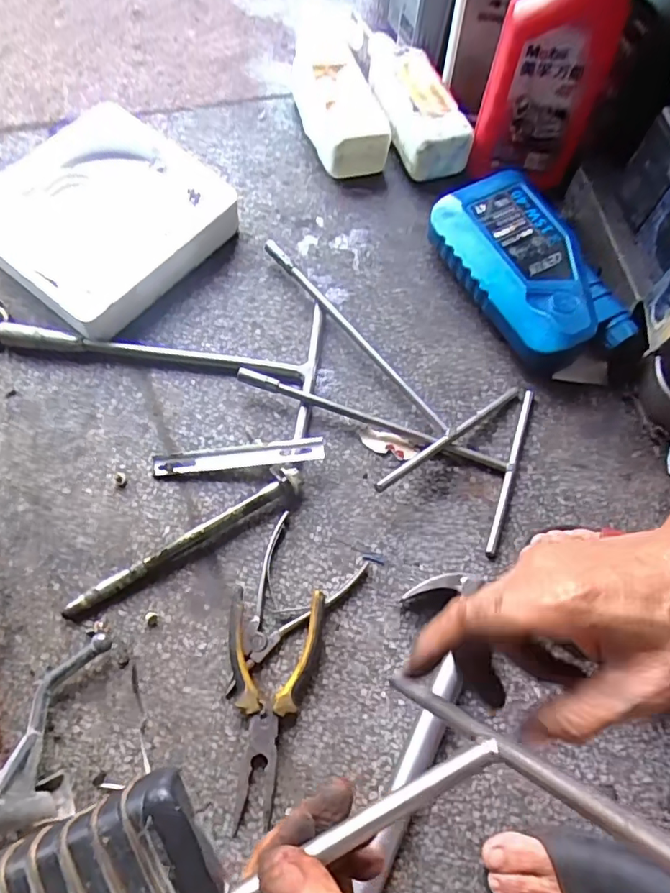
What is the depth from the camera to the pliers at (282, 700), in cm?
44.7
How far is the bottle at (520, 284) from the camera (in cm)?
58.1
